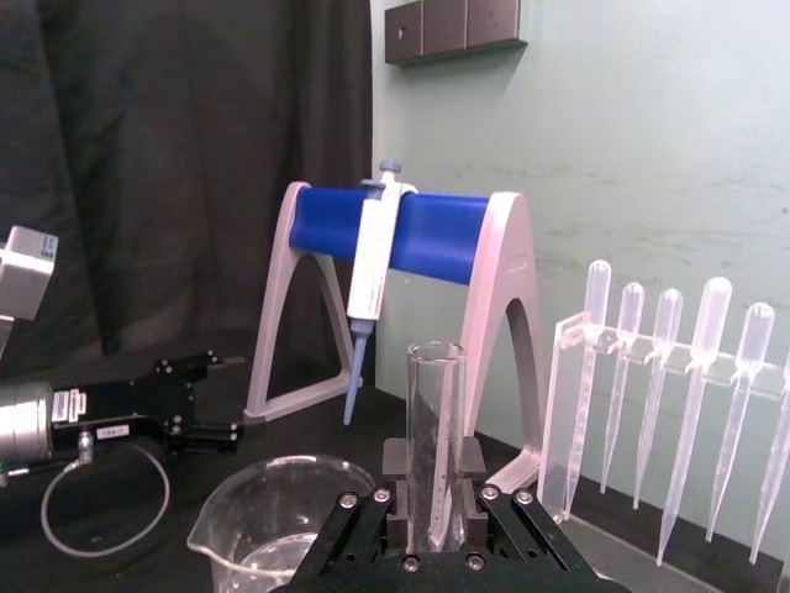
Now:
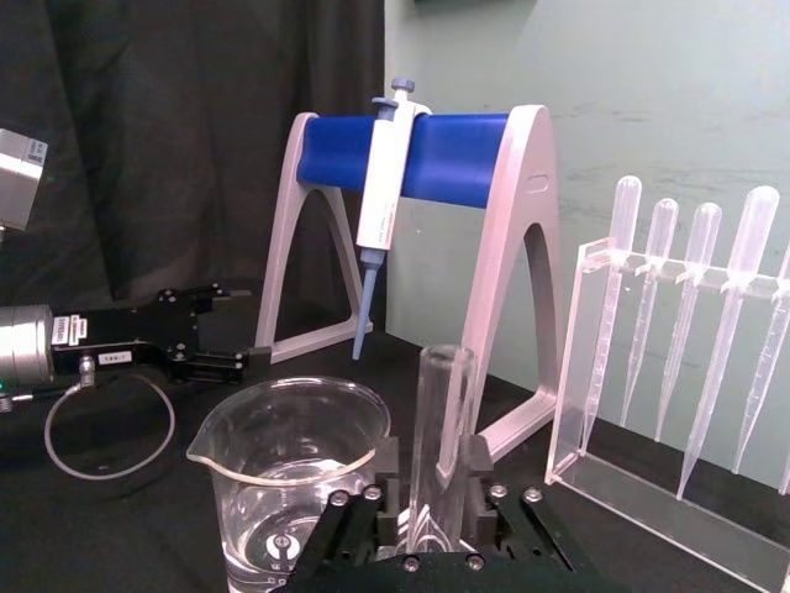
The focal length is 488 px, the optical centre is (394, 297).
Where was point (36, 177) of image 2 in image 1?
[47, 272]
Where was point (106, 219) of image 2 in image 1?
[101, 276]
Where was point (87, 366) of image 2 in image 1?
[85, 442]
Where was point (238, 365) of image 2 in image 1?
[233, 436]
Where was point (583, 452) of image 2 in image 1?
[567, 515]
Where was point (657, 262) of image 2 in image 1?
[628, 339]
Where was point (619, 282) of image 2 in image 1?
[593, 357]
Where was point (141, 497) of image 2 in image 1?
[134, 570]
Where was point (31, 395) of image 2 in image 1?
[27, 469]
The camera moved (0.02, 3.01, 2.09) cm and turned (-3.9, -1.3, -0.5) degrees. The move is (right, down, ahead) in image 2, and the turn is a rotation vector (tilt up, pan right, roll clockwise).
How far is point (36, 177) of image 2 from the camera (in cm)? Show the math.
Match in image 1: (47, 272)
Lens distortion: small
Corrected for the turn = (47, 272) rotated by (3.9, 1.3, 0.5) degrees = (62, 236)
Disparity in y = 236 − 177 = 59 px
Pixels from centre = 236 − 297 = -61 px
Depth = (focal length × move down − pixels from centre × move ahead) ÷ disparity = (488 × 3.01 − (-61) × 2.09) ÷ 59 = (1468.88 − (-127.49)) ÷ 59 = 1596.37 ÷ 59 = 27.1 cm
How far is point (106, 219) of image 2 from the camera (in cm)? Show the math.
Match in image 1: (101, 276)
Lens distortion: small
Corrected for the turn = (101, 276) rotated by (3.9, 1.3, 0.5) degrees = (115, 241)
Disparity in y = 241 − 219 = 22 px
Pixels from centre = 241 − 297 = -56 px
Depth = (focal length × move down − pixels from centre × move ahead) ÷ disparity = (488 × 3.01 − (-56) × 2.09) ÷ 22 = (1468.88 − (-117.04)) ÷ 22 = 1585.92 ÷ 22 = 72.1 cm
